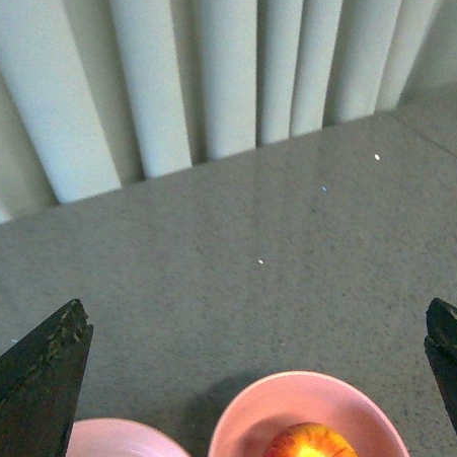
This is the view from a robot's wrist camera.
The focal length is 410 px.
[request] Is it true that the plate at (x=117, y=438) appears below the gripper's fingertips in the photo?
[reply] yes
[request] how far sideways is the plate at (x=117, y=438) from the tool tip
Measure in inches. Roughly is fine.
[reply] 3 left
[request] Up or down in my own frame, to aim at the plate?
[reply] down
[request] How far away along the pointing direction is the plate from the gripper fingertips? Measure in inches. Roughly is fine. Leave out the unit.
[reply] 4
